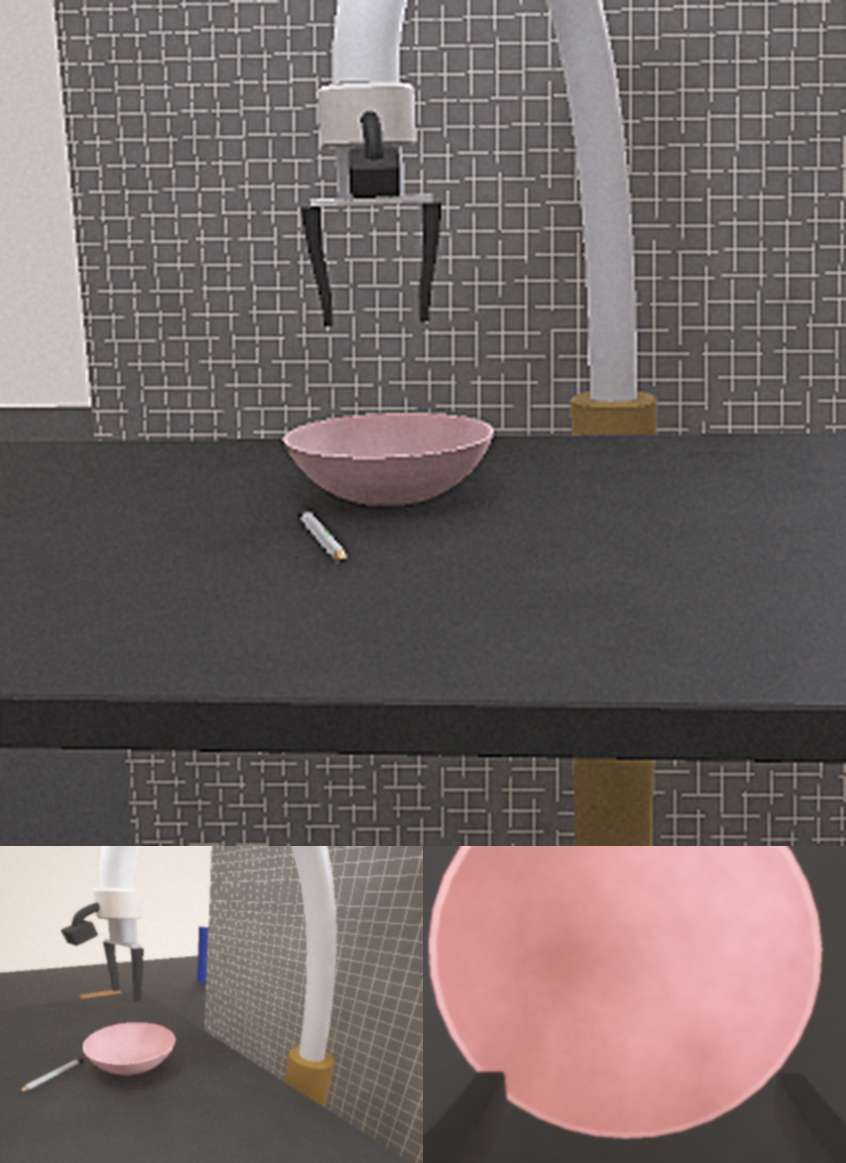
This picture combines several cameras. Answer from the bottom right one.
How far must I push the gripper forward so the fingertips line up with the bowl (meters)? Just the number. 0.137
Estimate the sideways and vertical offset of the bowl from the gripper's line of sight. (Unit: meters) left by 0.007 / up by 0.003
